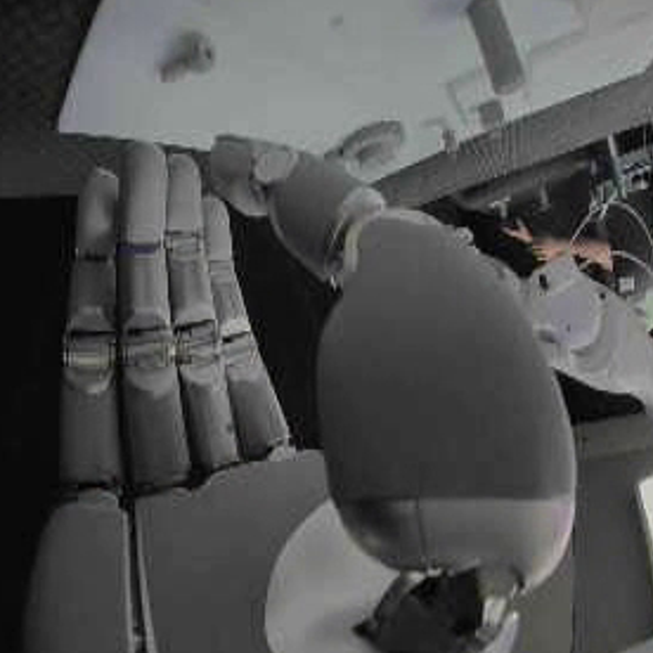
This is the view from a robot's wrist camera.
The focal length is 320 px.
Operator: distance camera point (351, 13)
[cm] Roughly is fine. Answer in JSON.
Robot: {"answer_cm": 11}
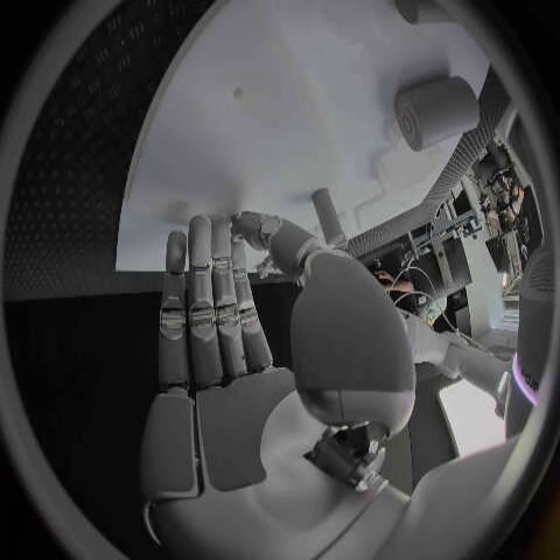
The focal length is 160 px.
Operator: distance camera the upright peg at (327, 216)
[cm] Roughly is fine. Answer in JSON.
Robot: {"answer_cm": 12}
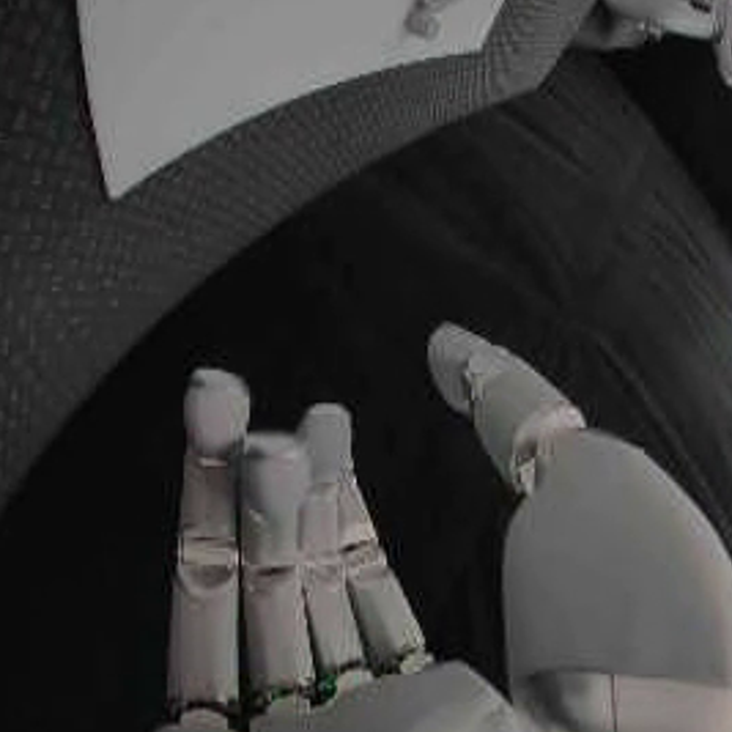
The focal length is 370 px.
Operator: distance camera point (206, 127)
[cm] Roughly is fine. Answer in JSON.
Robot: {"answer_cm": 20}
